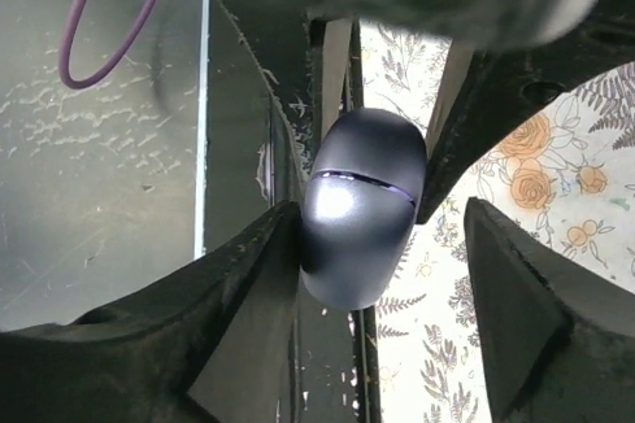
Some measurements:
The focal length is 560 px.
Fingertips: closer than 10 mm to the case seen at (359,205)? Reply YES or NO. NO.
